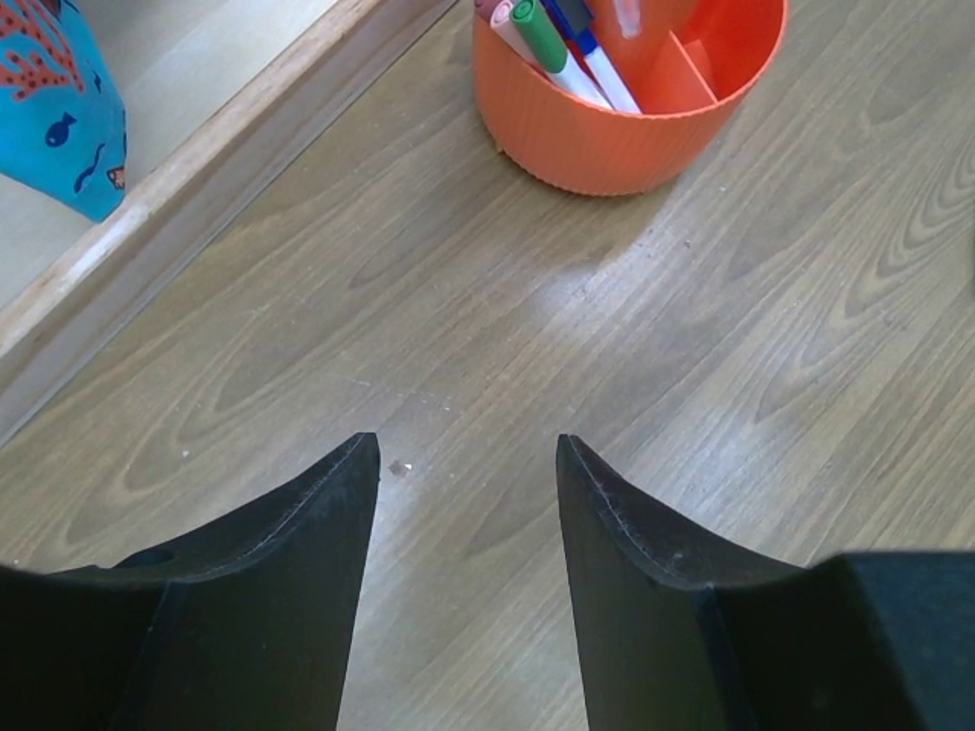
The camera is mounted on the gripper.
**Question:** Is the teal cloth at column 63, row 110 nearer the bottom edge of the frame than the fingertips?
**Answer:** no

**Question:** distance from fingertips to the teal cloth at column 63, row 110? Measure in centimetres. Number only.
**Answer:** 21.9

